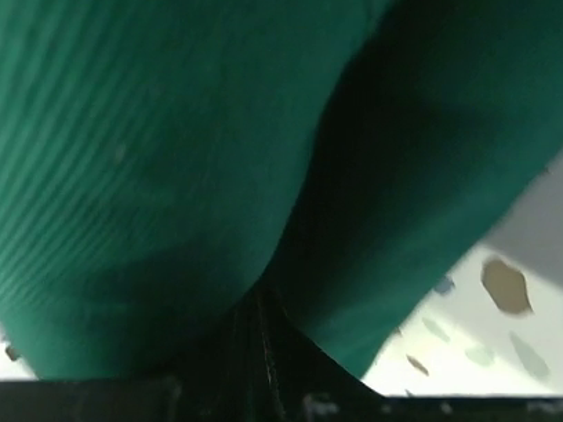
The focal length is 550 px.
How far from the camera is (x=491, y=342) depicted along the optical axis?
0.162 meters

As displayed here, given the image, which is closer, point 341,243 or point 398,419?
point 398,419

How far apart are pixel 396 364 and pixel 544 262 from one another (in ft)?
0.355

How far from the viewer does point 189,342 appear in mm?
100

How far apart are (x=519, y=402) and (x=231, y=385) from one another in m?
0.052

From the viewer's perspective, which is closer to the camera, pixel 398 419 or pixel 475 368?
pixel 398 419

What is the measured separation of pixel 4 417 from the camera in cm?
3.1

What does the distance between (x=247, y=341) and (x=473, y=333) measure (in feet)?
0.308

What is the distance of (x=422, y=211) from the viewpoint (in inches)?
4.85

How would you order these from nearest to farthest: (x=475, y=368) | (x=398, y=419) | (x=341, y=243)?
(x=398, y=419) → (x=341, y=243) → (x=475, y=368)

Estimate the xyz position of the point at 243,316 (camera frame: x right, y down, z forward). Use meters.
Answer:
(-0.008, 0.022, 0.113)

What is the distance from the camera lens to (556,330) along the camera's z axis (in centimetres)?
13.7

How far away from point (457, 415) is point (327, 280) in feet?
0.334

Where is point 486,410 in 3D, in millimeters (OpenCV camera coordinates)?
(12, 12, 33)

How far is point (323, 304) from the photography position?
0.137 meters

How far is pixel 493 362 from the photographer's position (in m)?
0.167

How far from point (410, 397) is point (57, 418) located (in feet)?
0.071

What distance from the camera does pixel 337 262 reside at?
0.435ft

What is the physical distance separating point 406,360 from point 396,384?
0.082 feet

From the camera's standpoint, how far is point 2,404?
3.2 cm

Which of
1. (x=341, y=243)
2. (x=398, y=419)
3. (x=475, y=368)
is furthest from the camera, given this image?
(x=475, y=368)

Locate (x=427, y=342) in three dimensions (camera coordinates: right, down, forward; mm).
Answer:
(51, 47, 193)

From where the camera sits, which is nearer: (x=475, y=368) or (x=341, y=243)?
(x=341, y=243)
